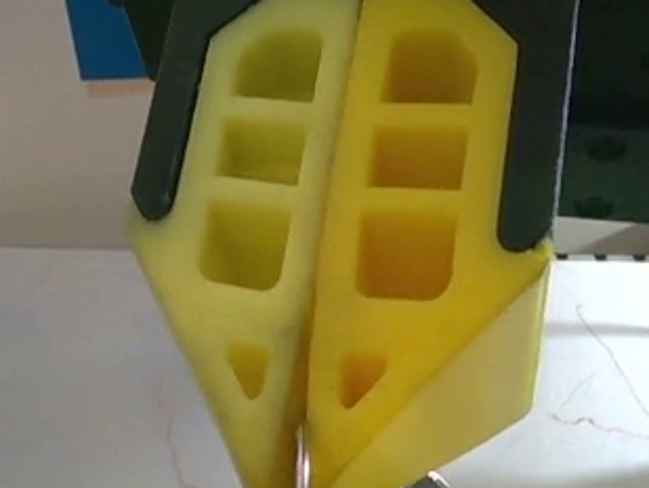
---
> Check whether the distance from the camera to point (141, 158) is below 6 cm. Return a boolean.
false
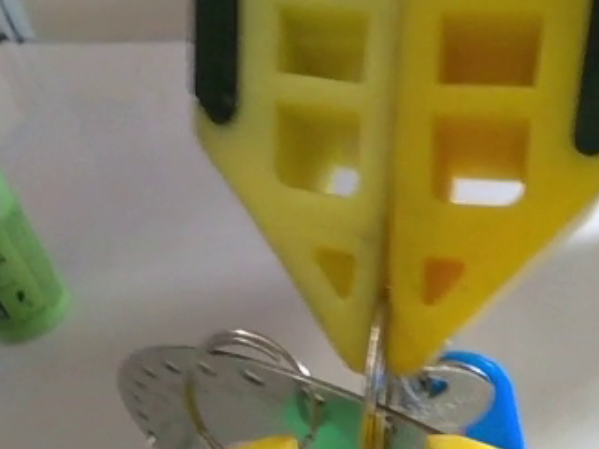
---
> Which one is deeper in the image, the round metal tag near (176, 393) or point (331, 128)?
round metal tag near (176, 393)
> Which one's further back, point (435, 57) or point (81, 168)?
point (81, 168)
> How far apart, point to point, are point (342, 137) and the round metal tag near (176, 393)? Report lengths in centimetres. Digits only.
5.2
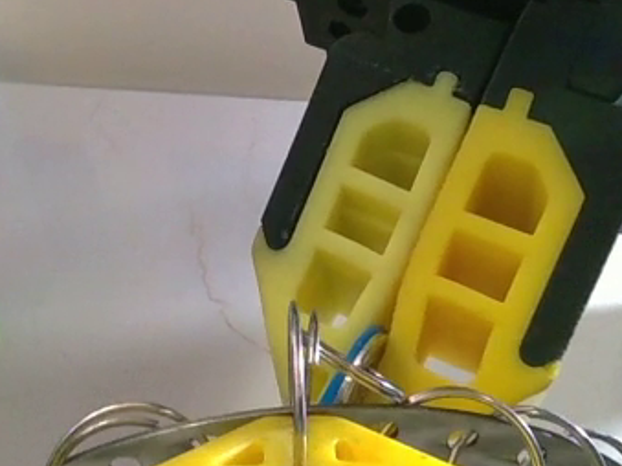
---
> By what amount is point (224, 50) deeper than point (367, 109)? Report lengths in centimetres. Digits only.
62.2
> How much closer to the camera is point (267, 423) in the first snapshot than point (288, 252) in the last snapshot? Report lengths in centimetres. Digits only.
3.0
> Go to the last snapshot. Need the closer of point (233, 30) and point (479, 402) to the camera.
point (479, 402)
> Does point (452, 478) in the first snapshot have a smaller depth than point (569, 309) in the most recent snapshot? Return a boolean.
false
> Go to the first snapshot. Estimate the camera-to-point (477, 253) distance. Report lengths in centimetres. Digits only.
9.0
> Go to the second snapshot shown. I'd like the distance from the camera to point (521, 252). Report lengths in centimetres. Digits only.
7.9
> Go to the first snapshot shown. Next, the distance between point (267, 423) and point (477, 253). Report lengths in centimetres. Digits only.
2.9
